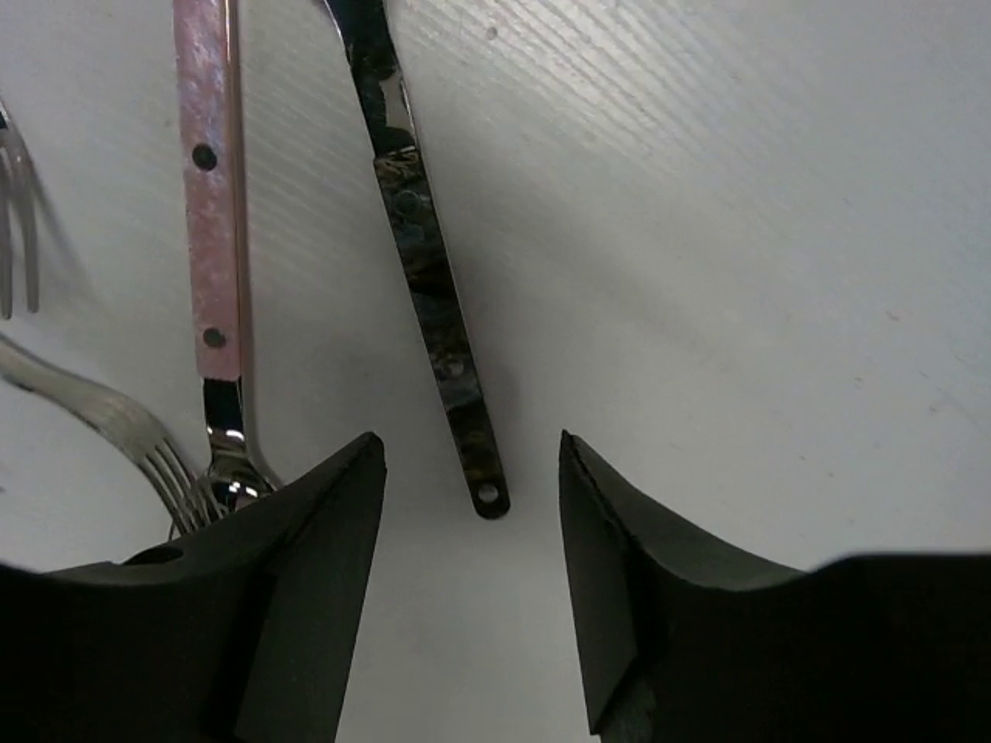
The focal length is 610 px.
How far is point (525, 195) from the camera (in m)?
0.158
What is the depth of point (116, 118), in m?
0.143
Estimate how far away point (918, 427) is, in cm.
19.9
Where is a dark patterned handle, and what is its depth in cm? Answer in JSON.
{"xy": [400, 171], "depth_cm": 14.9}
